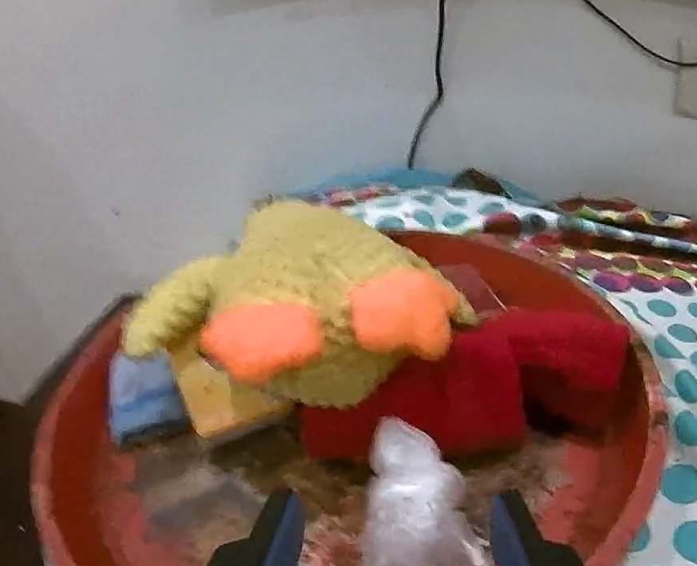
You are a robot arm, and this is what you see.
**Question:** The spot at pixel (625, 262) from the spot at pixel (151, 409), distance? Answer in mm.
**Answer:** Roughly 380 mm.

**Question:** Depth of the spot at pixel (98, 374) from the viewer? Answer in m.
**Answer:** Roughly 0.278 m.

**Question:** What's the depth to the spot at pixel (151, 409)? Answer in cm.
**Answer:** Roughly 25.7 cm.

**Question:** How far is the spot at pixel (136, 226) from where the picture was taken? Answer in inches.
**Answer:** Roughly 27.8 in.

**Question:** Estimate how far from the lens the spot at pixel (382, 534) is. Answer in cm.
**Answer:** Roughly 15.2 cm.

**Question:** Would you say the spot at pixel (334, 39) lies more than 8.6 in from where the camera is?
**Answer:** Yes.

